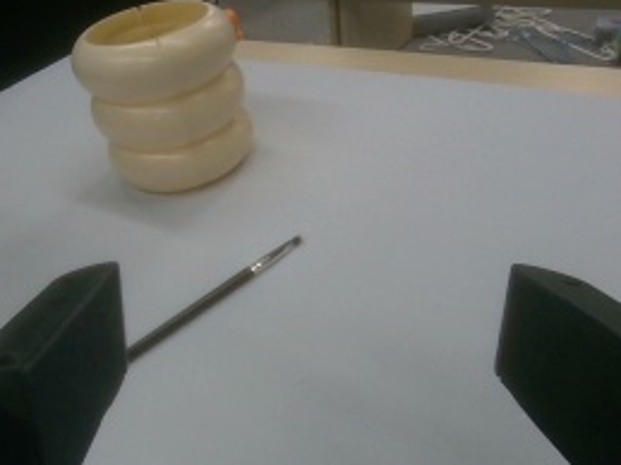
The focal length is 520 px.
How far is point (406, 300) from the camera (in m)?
0.251
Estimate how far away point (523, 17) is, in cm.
216.6
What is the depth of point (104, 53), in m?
0.300
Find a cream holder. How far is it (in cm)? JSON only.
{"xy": [159, 75], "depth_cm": 29.6}
